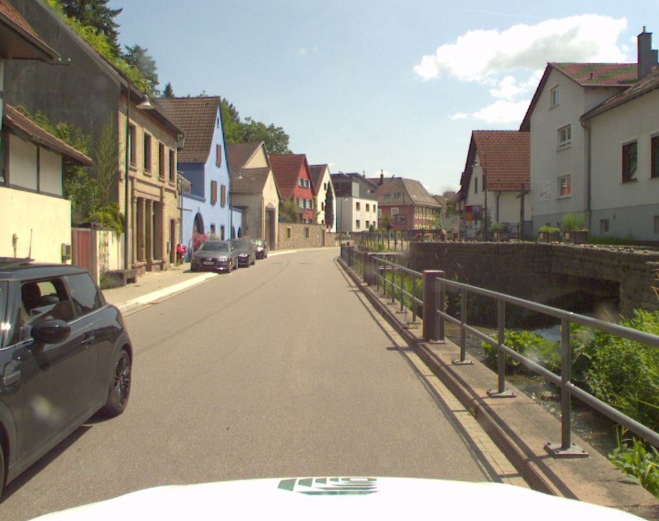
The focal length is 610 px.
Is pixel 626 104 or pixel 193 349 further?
pixel 626 104

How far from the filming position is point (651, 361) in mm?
7306

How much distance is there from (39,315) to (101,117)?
61.9 feet

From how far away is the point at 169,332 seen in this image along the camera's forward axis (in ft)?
35.6

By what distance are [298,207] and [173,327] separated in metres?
58.4

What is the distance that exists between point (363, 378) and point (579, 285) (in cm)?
1027

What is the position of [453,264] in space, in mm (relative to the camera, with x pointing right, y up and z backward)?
(3787, -135, -18889)

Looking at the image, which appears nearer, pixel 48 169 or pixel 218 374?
pixel 218 374

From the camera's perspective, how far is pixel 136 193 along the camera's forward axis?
23703 mm

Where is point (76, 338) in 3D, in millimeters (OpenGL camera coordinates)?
(-1899, -574, -4528)

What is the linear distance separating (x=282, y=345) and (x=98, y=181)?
13.0 meters

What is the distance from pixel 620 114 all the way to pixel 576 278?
15887 mm

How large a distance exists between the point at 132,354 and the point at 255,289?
14173mm

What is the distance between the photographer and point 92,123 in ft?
71.6

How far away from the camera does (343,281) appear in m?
24.2

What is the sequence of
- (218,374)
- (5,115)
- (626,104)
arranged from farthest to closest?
(626,104), (5,115), (218,374)

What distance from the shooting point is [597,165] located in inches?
1199

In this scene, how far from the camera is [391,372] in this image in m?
7.77

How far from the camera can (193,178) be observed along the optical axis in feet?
134

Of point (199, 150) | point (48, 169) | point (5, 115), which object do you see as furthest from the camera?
point (199, 150)

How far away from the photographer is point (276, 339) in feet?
33.8

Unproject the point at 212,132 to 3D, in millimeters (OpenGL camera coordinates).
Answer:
(-8353, 8929, -42711)

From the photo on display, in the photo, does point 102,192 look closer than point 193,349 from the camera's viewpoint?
No
